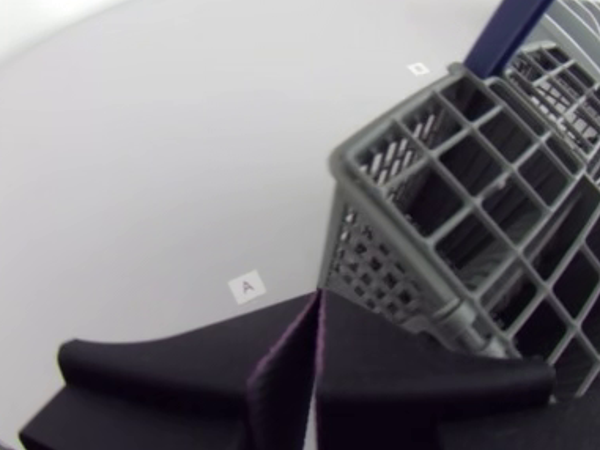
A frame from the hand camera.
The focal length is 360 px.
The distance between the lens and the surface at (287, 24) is 0.31 m.
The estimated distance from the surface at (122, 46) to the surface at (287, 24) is 0.17 m.
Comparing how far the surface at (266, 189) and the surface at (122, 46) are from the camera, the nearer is the surface at (266, 189).
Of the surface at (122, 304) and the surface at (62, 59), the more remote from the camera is the surface at (62, 59).
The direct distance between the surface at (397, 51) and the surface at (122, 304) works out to 0.30 m.
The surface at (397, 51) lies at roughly 0.29 m from the camera.
